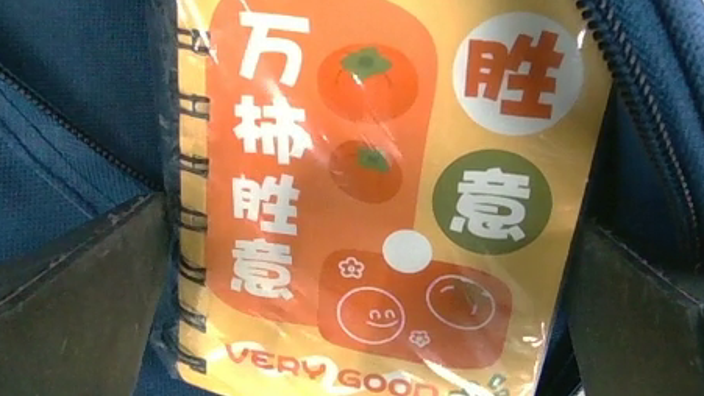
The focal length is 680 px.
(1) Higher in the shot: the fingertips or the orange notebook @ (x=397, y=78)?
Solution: In the shot, the orange notebook @ (x=397, y=78) appears higher than the fingertips.
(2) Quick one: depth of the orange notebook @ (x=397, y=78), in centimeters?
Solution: 11.9cm from the camera.
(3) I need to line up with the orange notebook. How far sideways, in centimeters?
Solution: 0.8cm to the right, roughly.
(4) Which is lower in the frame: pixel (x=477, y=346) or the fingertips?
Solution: Pixel (x=477, y=346) is lower in the frame.
